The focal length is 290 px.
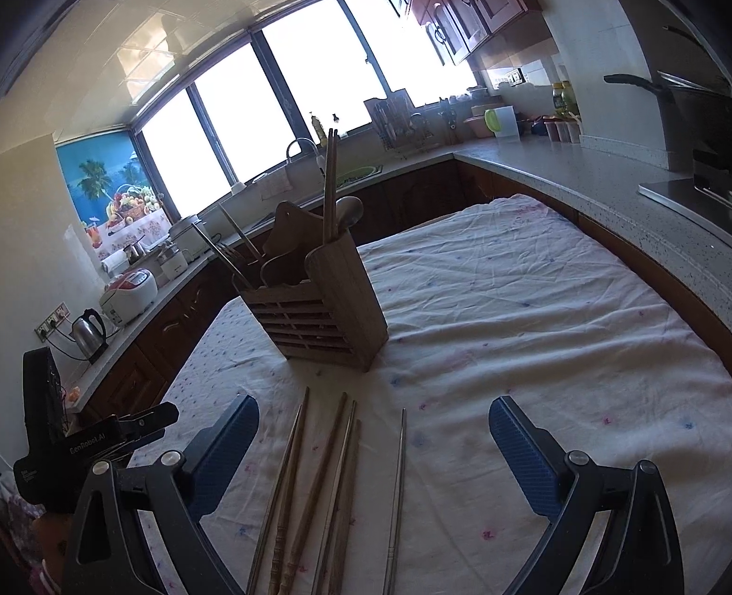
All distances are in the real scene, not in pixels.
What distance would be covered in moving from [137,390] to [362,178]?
1384mm

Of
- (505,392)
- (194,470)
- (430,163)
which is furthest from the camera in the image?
(430,163)

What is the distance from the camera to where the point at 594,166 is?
1.402 feet

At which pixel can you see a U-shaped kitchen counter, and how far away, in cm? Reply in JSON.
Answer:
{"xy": [600, 190], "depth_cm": 32.4}

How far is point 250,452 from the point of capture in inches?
10.16

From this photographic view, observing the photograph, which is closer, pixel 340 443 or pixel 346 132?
pixel 340 443

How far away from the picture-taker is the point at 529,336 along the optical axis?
0.799 ft

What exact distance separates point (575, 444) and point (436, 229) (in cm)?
45.7

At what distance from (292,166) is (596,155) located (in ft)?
5.571

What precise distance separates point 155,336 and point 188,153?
1.663 m

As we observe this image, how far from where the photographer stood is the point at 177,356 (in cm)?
111.3

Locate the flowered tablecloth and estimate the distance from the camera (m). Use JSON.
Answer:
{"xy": [506, 321], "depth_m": 0.269}

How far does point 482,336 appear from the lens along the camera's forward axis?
270 millimetres

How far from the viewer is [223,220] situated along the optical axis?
6.401 feet

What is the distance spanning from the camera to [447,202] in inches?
50.06

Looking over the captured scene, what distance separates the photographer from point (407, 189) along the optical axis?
1.264 m

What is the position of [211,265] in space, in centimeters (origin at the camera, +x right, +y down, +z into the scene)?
(-90.6, -19.7, 151.7)

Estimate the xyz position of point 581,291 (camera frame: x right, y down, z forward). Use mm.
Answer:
(239, -10, 258)

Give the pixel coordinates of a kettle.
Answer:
[88, 332]

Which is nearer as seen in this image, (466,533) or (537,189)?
(466,533)

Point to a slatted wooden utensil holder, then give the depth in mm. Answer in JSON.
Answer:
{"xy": [328, 316], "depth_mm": 274}
